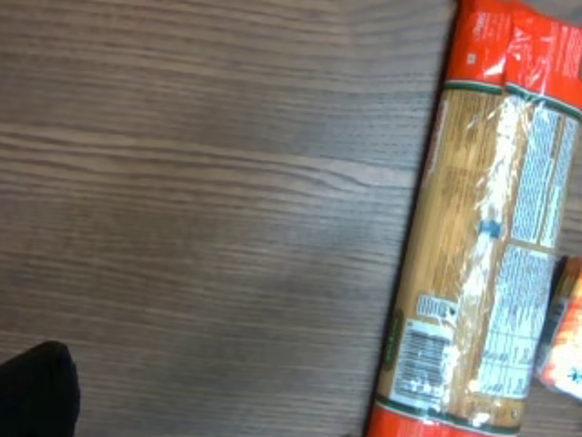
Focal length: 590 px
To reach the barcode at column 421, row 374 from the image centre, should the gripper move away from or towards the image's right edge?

towards

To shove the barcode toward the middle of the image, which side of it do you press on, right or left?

right

